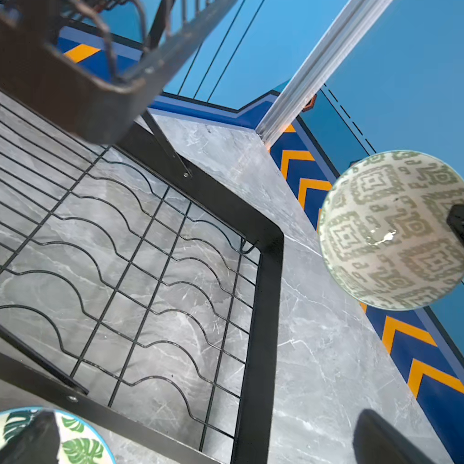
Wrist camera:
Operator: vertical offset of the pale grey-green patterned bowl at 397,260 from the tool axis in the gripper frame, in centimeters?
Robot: Down by 4.4 cm.
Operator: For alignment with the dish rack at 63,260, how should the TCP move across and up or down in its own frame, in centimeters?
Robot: Left by 14.7 cm, down by 5.5 cm.
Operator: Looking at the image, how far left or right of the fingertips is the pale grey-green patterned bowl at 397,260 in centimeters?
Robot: Right by 17.3 cm.
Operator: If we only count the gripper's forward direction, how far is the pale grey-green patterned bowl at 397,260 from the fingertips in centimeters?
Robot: ~18.8 cm.
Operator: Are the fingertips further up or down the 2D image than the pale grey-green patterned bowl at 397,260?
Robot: Down.
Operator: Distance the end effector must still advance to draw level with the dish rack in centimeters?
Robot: ~20.9 cm.
